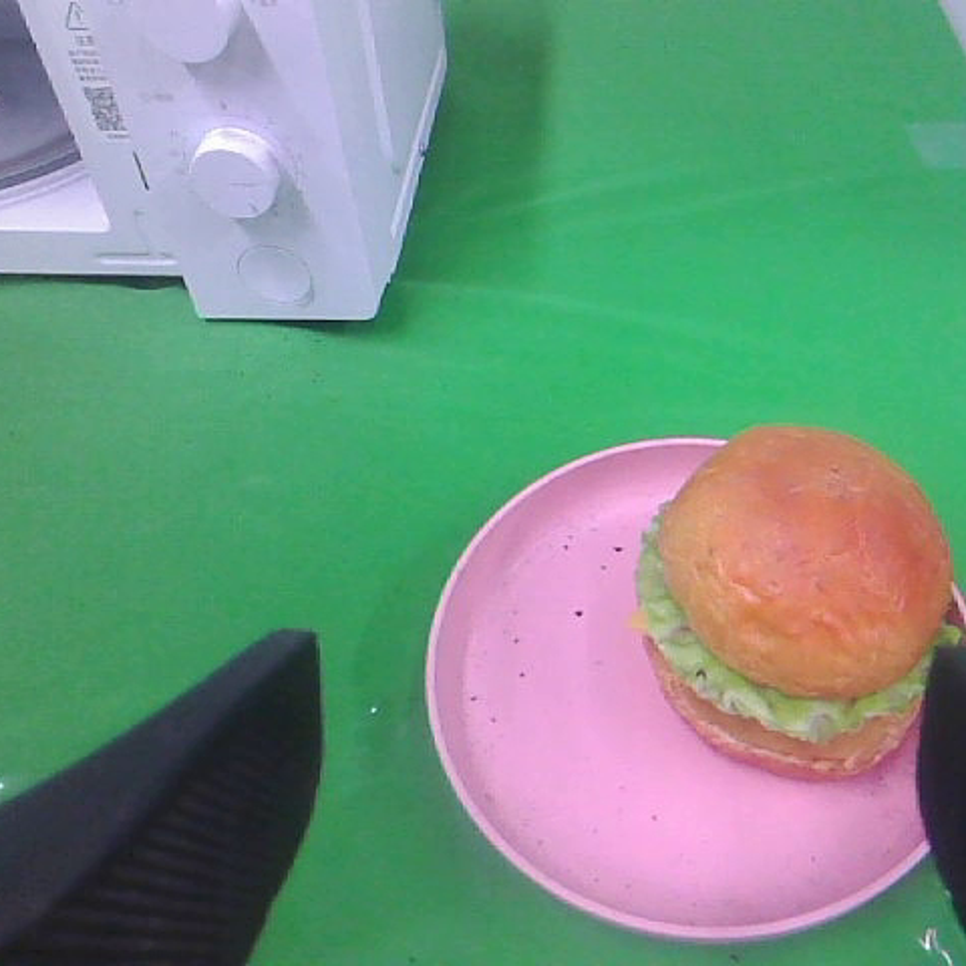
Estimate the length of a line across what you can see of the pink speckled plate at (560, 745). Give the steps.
True size: about 19.1 cm
Edges: (507, 504), (806, 929)
Apparent size = sqrt((806 - 507)^2 + (929 - 504)^2) = 520 px
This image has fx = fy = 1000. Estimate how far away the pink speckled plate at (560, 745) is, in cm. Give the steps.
Depth = focal length * true size / apparent size = 1000 * 19.1 / 520 = 36.7 cm
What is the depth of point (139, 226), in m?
0.487
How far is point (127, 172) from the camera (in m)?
0.462
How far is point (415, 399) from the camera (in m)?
0.506
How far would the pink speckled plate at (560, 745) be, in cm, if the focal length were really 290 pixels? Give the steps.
Depth = focal length * true size / apparent size = 290 * 19.1 / 520 = 10.7 cm
